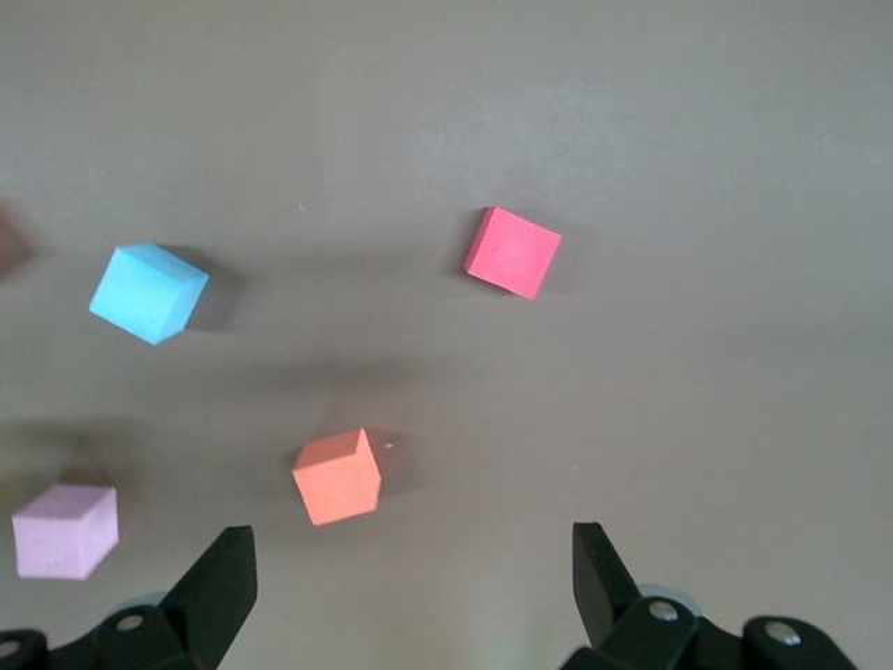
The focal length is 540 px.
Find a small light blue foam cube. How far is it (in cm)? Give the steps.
Position in the image: (149, 289)
Edges: (128, 331), (168, 252)
Apparent size = √((168 − 128)² + (331 − 252)²) = 89 px
True size ≈ 8.0 cm
Depth = focal length × true size ÷ apparent size = 540 × 8.0 ÷ 89 = 48.5 cm
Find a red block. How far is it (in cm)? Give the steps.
Position in the image: (336, 473)
Edges: (327, 438), (347, 517)
Apparent size = √((347 − 327)² + (517 − 438)²) = 81 px
True size ≈ 7.8 cm
Depth = focal length × true size ÷ apparent size = 540 × 7.8 ÷ 81 = 52.0 cm
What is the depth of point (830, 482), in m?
0.582
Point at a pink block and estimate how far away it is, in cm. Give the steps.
Position in the image: (66, 529)
Edges: (65, 485), (65, 578)
Apparent size = 578 − 485 = 93 px
True size ≈ 9.1 cm
Depth = focal length × true size ÷ apparent size = 540 × 9.1 ÷ 93 = 52.8 cm
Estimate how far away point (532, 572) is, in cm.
59.9
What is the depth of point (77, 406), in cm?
53.3
